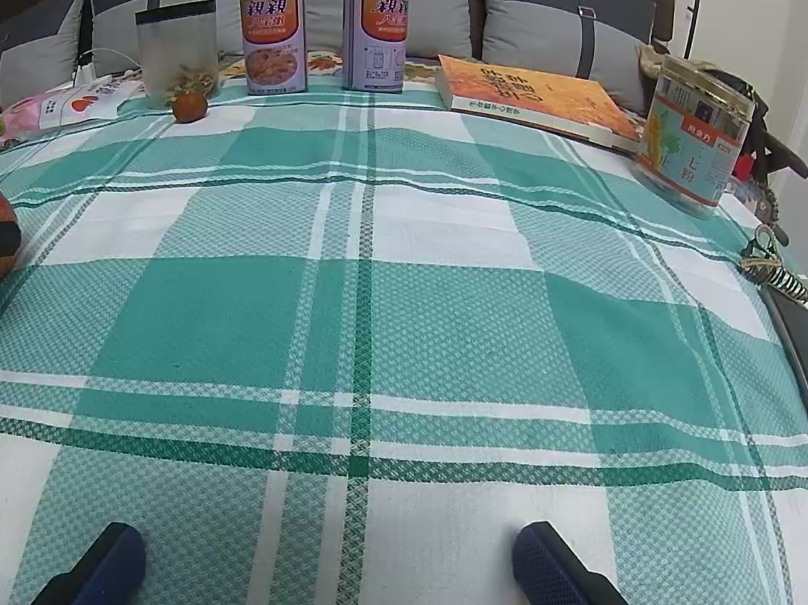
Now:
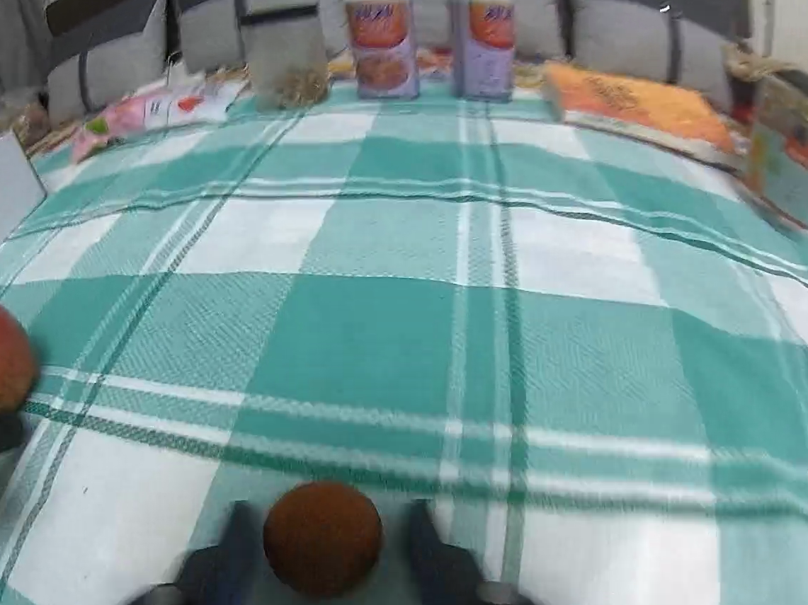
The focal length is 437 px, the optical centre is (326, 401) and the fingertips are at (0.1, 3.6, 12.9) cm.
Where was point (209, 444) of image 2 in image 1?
[52, 427]
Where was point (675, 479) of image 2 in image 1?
[548, 442]
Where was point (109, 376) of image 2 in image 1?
out of view
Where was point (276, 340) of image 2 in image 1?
[123, 323]
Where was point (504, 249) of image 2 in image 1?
[362, 223]
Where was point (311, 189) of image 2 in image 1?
[179, 178]
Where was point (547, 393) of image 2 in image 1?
[397, 359]
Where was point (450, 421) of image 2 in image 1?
[287, 392]
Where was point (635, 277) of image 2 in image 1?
[507, 245]
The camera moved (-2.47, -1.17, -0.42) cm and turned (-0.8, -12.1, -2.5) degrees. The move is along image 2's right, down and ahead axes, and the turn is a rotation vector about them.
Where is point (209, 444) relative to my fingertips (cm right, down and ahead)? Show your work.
Same point in image 1: (52, 427)
Lens distortion: too large to triangulate
Depth ≈ 15.5 cm
Right of the camera ≈ -4.3 cm
Down from the camera ≈ 1.6 cm
Offset = (right, down, depth) - fingertips = (-4.3, 1.6, 15.5) - (0.1, 3.6, 12.9) = (-4.4, -2.0, 2.6) cm
Between the fingers? no
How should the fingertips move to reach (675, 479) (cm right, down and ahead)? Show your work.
Same point in image 1: (548, 442)
Lens distortion: too large to triangulate
Depth ≈ 11.3 cm
Right of the camera ≈ 12.0 cm
Down from the camera ≈ 2.7 cm
Offset = (right, down, depth) - fingertips = (12.0, 2.7, 11.3) - (0.1, 3.6, 12.9) = (11.9, -0.9, -1.6) cm
Between the fingers? no
